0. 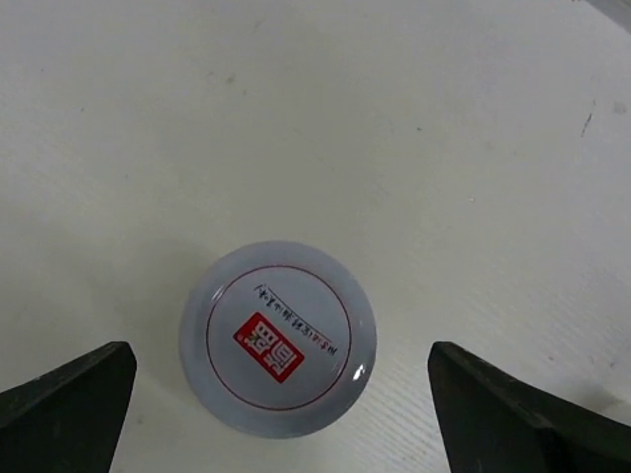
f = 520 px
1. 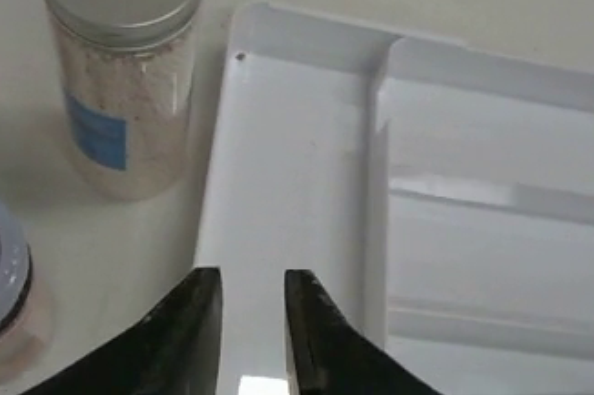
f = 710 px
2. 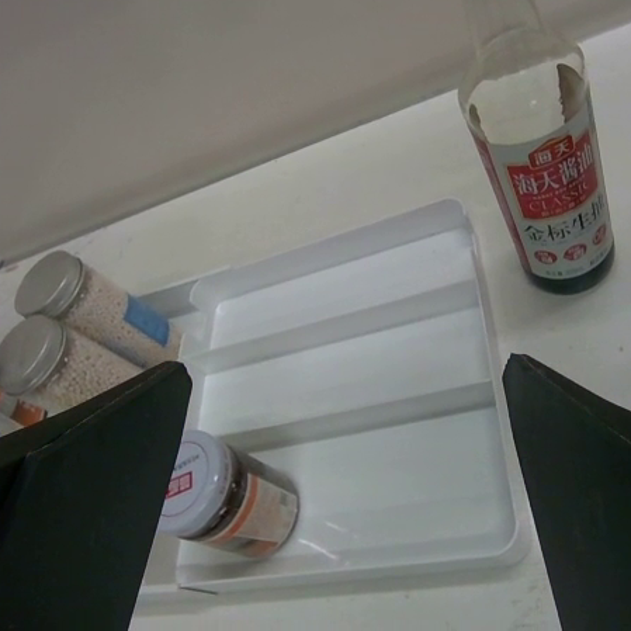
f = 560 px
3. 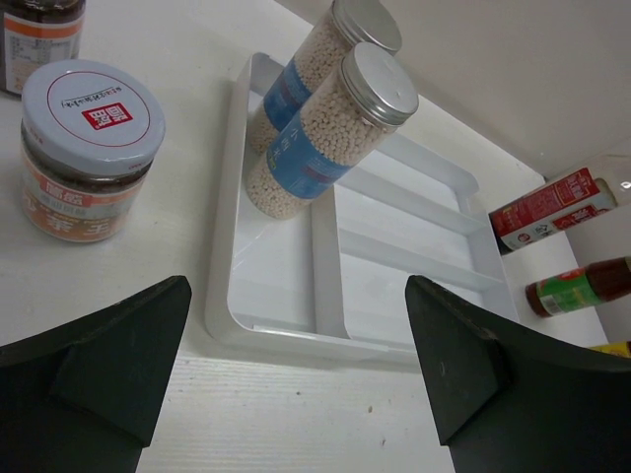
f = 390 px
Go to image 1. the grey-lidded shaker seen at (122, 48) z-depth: 26 centimetres
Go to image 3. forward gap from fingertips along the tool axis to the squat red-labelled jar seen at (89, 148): 6 centimetres
